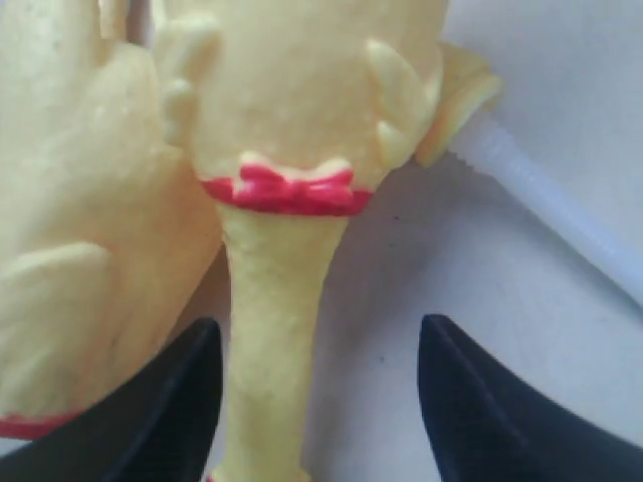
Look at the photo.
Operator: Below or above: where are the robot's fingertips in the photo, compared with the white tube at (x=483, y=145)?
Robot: The robot's fingertips appear below the white tube at (x=483, y=145) in the photo.
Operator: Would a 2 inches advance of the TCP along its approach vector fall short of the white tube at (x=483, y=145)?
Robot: Yes.
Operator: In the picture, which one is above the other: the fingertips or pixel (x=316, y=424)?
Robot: In the picture, the fingertips are above pixel (x=316, y=424).
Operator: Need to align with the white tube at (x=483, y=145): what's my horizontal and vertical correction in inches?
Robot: Roughly 2.5 inches right and 1.3 inches up.
